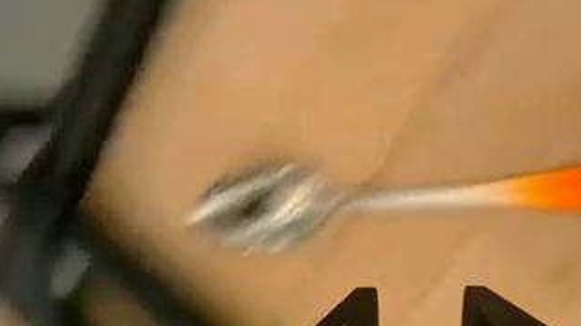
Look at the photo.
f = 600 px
How far from the camera would you say the point at (508, 282) is (cm)? 20.6
Determine whether the point at (101, 310) or the point at (570, 41) is closer to the camera. point at (570, 41)
Of the point at (548, 32) and the point at (10, 237), is the latter farther from the camera? (yes/no) yes
How far apart, point to point, are the point at (570, 41) and the point at (72, 85) (cm)? 19.8
distance from camera to the point at (165, 233) (cm)? 27.4
how far between the point at (165, 233) and the point at (101, 310)
(Unit: cm) 4.6
What distance is the point at (72, 85) from the camera at (cm)? 26.6
how far away is the point at (548, 32) from the point at (10, 237)
(Unit: cm) 23.6
